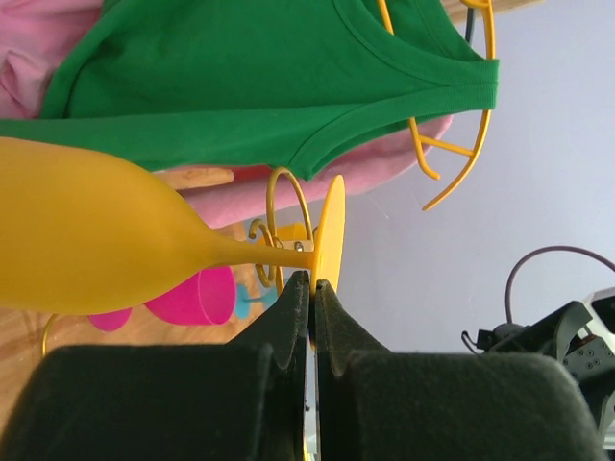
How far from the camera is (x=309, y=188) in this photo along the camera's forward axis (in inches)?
16.62

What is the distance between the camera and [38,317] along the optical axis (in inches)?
15.90

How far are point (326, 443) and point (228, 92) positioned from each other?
1.230 feet

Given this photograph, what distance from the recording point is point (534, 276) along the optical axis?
2.570 ft

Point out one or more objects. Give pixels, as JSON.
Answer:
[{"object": "yellow wine glass", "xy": [106, 240]}]

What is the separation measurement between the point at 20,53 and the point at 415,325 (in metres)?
0.838

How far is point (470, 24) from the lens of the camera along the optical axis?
13.78 inches

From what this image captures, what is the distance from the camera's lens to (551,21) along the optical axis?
0.687 metres

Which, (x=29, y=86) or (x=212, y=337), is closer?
(x=29, y=86)

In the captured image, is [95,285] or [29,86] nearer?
[95,285]

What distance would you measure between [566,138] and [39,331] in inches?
35.14

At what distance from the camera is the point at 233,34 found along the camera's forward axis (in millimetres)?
367

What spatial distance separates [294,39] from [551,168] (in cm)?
61.7

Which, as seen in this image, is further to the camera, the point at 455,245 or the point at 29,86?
the point at 455,245

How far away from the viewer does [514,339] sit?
0.379 meters

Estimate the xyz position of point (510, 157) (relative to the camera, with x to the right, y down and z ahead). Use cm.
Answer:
(39.8, -15.3, 75.0)

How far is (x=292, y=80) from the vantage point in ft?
1.197

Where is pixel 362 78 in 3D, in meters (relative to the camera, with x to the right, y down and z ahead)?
(0.047, -0.147, 0.353)
